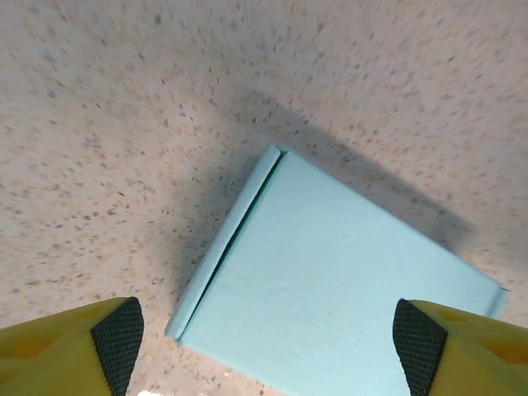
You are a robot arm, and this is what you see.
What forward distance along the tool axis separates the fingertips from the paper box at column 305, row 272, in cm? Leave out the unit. 5.3
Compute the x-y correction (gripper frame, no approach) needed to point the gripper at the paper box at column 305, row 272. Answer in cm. 1.8 to the right / 2.8 down
